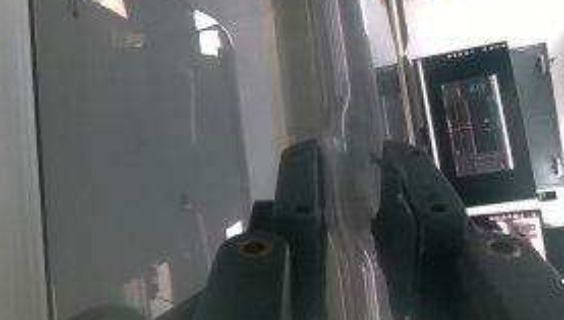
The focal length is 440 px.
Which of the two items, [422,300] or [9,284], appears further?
[9,284]

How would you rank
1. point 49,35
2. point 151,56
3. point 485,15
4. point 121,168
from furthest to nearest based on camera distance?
point 485,15, point 151,56, point 121,168, point 49,35

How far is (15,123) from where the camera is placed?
142 mm

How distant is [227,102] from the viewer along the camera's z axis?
11.27 inches

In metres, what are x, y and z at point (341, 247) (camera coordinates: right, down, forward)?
(0.011, 0.017, 0.084)

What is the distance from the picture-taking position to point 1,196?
0.441 feet

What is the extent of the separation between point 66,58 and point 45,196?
5.1 cm

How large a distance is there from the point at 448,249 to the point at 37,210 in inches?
5.05

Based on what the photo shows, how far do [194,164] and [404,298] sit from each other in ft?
0.574

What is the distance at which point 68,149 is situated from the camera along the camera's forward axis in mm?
158

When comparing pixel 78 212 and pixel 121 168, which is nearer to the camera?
pixel 78 212

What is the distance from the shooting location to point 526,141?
1.568 metres

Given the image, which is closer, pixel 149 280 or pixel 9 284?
pixel 9 284

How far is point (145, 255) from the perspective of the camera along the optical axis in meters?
0.191

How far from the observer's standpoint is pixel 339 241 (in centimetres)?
8.4

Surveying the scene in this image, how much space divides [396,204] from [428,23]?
14.180 feet

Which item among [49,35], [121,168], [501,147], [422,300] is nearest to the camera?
[422,300]

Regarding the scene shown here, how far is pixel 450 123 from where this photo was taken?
1.664m

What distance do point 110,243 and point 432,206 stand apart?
137 mm

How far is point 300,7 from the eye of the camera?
95mm

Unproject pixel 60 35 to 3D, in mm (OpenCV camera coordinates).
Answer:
(-79, -44, 161)

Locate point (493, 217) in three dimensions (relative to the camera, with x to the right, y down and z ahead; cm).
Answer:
(78.5, 21.1, 159.1)

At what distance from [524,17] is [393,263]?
445.7cm
